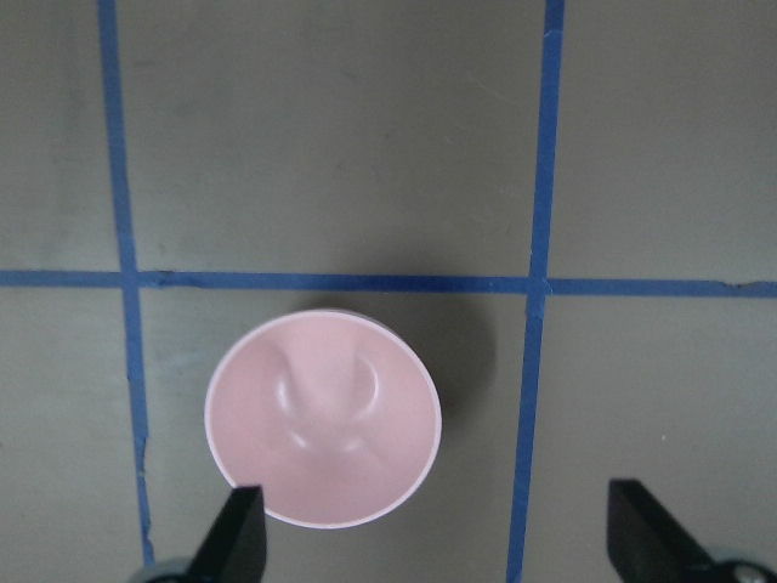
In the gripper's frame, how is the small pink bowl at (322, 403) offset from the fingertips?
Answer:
Left: 5.4 cm, then down: 2.6 cm, then forward: 17.3 cm
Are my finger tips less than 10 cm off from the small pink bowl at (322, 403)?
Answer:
No
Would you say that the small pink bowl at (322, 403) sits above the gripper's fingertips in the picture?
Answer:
Yes
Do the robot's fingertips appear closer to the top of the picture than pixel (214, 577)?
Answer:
Yes
